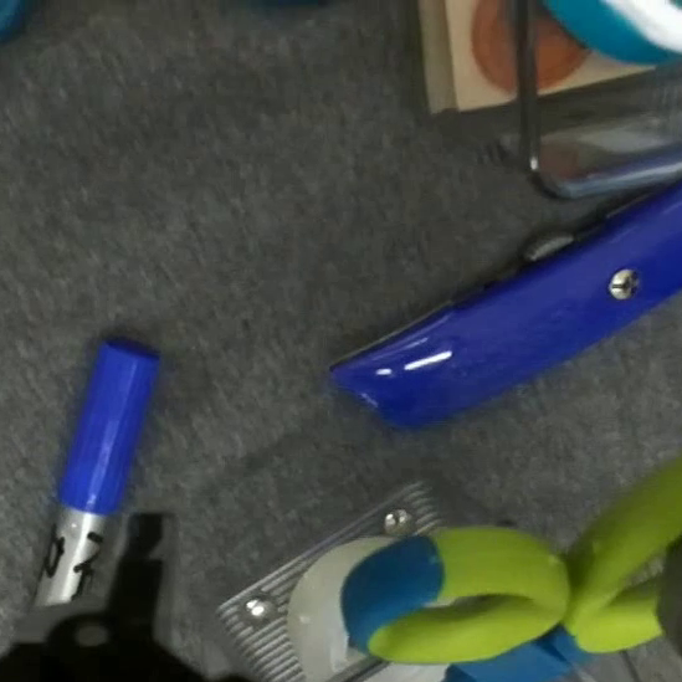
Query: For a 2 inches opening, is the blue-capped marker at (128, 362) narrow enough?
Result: Yep.
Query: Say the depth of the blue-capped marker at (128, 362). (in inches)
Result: 9
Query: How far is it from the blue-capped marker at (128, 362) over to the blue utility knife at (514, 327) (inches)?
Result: 4
